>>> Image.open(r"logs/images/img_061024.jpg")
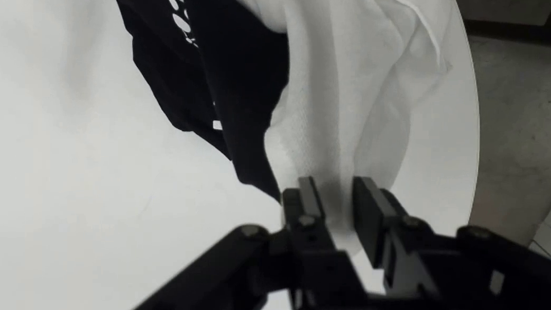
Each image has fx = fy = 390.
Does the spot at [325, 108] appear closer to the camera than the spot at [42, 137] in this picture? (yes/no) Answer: yes
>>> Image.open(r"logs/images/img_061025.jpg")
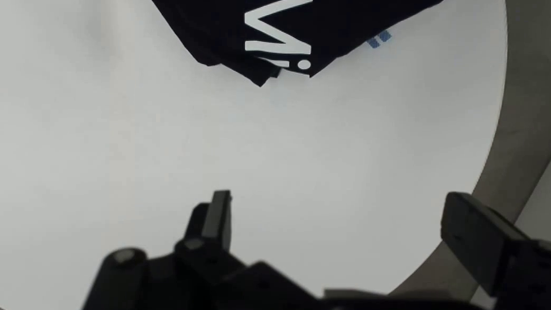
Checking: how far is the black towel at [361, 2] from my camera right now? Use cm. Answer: 37.6cm
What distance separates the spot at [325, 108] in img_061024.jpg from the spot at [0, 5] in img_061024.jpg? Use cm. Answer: 42.5cm
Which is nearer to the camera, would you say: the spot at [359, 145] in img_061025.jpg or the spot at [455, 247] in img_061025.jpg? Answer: the spot at [455, 247] in img_061025.jpg
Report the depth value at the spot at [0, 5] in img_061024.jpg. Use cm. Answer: 41.7cm
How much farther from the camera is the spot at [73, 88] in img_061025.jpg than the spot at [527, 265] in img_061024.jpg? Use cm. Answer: 37.3cm
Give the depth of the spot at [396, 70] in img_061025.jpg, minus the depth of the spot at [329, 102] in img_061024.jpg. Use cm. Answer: 26.4cm
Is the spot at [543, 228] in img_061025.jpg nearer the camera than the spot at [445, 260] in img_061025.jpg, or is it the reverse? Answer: the spot at [543, 228] in img_061025.jpg
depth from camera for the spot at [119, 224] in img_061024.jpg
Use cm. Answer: 49.4cm
